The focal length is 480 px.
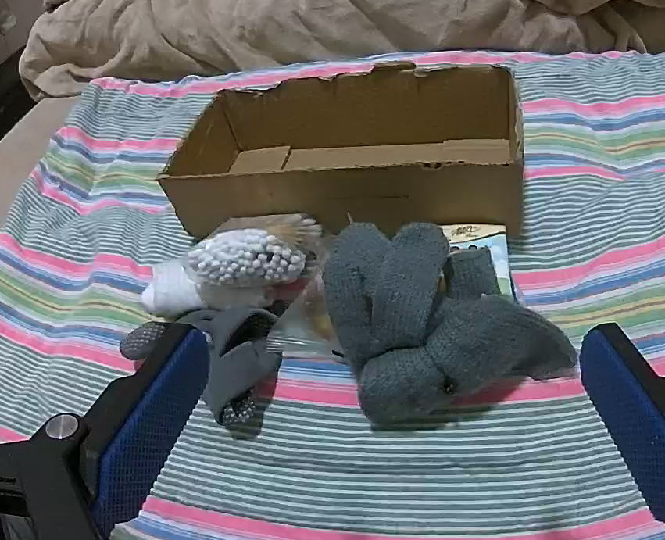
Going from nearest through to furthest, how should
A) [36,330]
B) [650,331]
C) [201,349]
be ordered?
1. [201,349]
2. [650,331]
3. [36,330]

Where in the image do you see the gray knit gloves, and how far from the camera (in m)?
[424, 320], 0.225 m

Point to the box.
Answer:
[354, 155]

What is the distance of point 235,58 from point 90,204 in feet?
0.81

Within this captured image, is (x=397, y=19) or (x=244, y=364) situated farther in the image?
(x=397, y=19)

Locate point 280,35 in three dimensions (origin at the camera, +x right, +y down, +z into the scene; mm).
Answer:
(-66, -271, 514)

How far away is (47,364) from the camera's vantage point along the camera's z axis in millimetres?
355

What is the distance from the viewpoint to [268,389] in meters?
0.28

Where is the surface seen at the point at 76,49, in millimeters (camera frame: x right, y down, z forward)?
(-444, -344, 665)

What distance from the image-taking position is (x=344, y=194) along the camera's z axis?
0.30 meters

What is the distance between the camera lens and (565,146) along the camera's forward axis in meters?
0.35

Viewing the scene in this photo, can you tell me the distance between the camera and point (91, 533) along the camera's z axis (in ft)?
0.18

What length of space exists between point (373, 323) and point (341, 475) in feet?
0.30

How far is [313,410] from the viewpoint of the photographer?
271 mm

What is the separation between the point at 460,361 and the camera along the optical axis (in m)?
0.22

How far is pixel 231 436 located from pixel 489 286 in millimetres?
172

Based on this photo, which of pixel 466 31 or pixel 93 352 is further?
pixel 466 31

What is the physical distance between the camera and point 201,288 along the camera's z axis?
0.29m

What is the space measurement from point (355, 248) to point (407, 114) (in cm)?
17.9
